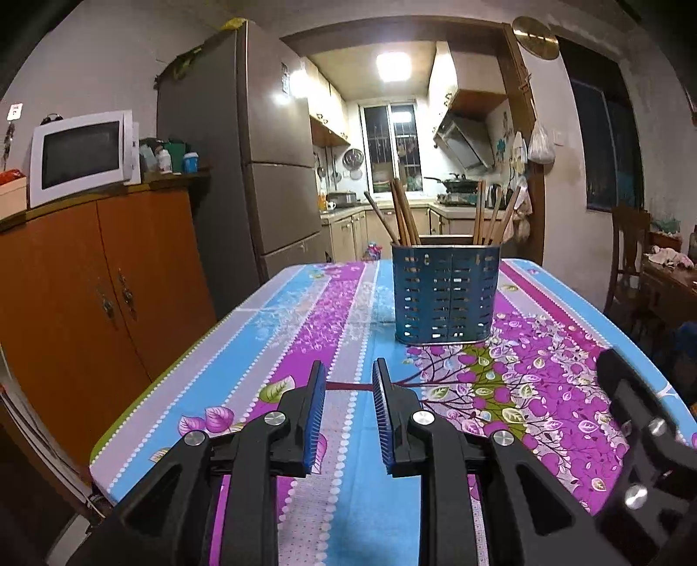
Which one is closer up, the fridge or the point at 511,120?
The fridge, I think.
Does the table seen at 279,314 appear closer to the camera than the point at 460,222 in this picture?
yep
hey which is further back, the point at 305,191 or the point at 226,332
The point at 305,191 is the farther one.
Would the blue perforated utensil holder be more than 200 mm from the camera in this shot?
yep
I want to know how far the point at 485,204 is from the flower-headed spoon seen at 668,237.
I'd need a view that shows the flower-headed spoon, and this one doesn't.
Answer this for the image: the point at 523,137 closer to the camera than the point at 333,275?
nope
